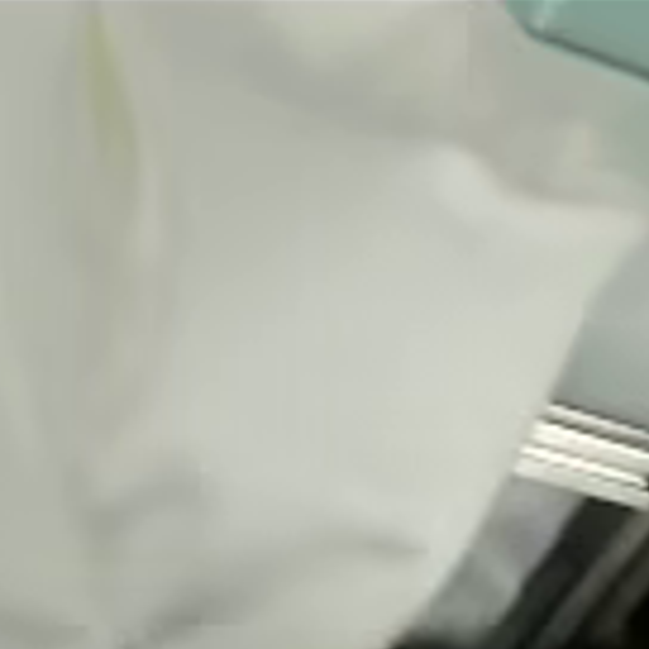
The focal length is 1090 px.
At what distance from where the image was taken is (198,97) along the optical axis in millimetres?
327

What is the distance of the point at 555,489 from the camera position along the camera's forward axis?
42.4 centimetres

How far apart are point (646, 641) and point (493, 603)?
7.8 centimetres

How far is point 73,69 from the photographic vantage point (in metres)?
0.325

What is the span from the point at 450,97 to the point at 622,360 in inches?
4.51

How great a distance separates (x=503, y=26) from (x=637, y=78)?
0.045m

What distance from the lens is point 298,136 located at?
33.2cm

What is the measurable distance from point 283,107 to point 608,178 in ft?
0.352

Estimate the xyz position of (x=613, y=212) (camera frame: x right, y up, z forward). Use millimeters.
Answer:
(91, 35, 368)

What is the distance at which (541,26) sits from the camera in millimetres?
341

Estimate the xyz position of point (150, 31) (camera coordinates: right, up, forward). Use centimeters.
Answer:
(-5.0, 8.4, 32.3)

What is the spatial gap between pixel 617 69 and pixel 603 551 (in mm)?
191

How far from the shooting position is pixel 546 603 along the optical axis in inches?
17.94

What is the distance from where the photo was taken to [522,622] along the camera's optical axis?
461 mm

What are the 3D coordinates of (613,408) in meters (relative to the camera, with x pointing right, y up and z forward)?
(0.102, -0.030, 0.401)

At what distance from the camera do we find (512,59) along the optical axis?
34.4 cm

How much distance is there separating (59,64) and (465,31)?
119 mm

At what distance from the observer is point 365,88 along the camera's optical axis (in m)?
0.333
